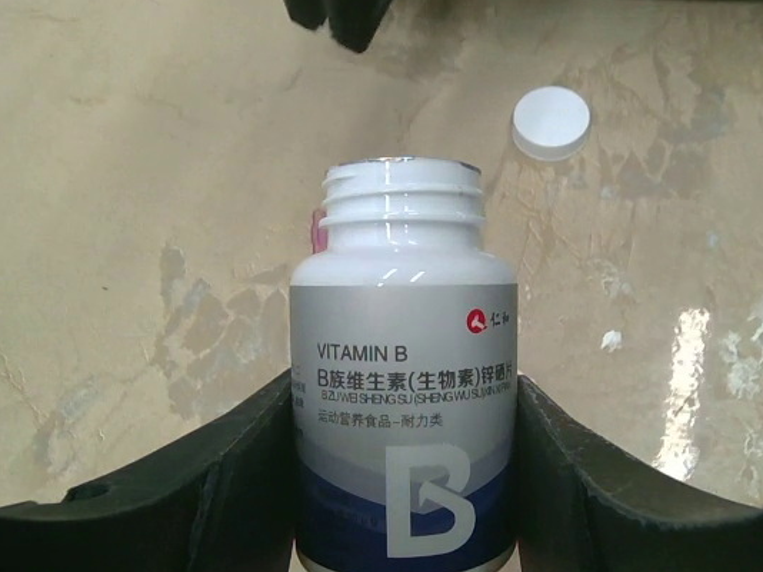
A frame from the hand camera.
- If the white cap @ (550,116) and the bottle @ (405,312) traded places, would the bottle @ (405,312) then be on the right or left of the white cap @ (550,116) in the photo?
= right
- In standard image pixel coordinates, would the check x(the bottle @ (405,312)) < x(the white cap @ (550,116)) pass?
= yes
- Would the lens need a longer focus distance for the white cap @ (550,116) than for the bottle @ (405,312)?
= yes
